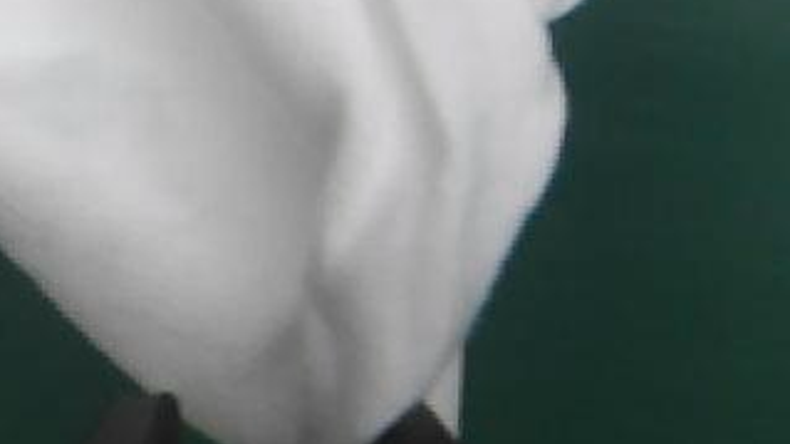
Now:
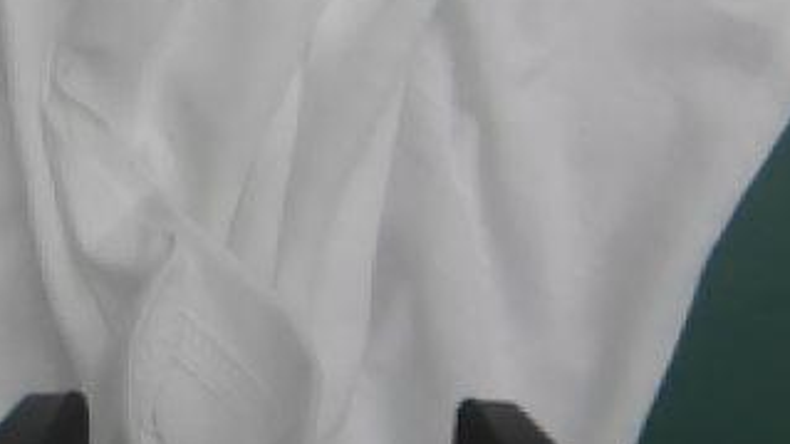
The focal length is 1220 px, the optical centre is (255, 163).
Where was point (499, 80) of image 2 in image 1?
out of view
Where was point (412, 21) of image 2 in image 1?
out of view
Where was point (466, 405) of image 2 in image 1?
on the gripper
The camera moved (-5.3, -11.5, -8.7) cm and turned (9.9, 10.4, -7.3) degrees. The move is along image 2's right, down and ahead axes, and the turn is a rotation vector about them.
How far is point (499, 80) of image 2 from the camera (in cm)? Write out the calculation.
Match in image 1: out of view, so can't triangulate
Depth ≈ 22.7 cm
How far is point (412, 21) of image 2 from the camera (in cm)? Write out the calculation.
Match in image 1: out of view, so can't triangulate
Depth ≈ 22.2 cm
